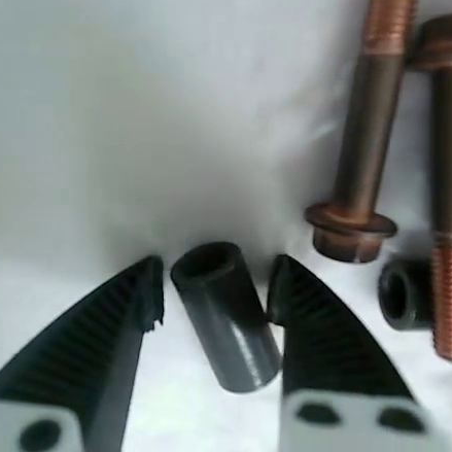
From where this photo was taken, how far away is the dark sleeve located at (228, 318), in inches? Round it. roughly 5 in
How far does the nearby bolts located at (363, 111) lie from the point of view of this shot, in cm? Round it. roughly 11 cm
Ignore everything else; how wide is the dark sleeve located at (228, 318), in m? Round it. roughly 0.02 m
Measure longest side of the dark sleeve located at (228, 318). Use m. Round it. roughly 0.04 m
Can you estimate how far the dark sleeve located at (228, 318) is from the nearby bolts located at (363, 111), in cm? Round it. roughly 6 cm
